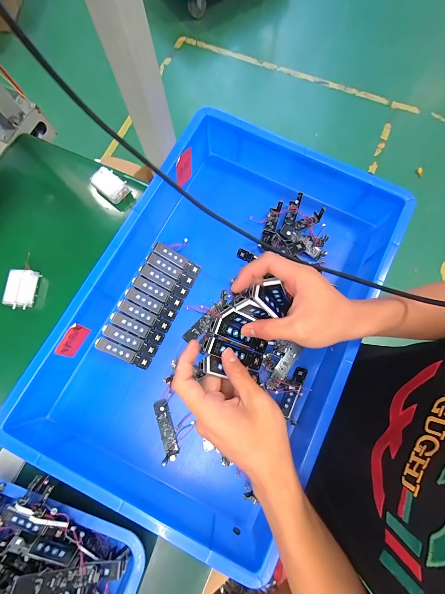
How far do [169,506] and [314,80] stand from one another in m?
2.162

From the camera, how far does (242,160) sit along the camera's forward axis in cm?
46.4

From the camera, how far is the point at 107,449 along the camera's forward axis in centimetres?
33.9

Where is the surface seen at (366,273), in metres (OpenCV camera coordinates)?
(0.239, -0.036, 0.405)

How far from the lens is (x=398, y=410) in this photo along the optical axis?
0.874 ft

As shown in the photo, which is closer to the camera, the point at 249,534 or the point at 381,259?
the point at 249,534

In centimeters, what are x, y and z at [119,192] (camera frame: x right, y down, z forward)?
(-17.8, -17.7, 45.8)

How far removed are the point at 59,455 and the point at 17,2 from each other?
2714 mm

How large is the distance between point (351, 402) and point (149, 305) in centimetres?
32.5

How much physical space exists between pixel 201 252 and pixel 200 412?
0.913ft

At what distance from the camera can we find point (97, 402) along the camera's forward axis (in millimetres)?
366

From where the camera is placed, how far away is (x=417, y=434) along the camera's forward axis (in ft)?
0.731

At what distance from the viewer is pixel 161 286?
0.389 meters

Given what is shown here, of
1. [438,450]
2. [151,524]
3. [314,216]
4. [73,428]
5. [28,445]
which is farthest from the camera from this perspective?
[314,216]

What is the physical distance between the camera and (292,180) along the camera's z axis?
1.465 ft

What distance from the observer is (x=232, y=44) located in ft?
6.466

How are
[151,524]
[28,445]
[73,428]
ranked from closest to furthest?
[151,524] → [28,445] → [73,428]

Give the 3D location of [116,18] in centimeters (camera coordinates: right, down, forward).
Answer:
(-9.6, -25.1, 25.6)

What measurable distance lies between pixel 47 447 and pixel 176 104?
213.3cm

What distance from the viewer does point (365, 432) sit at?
0.298 m

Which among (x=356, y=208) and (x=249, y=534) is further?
(x=356, y=208)

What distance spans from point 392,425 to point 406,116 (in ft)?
6.527

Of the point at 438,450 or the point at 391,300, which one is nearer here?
the point at 438,450
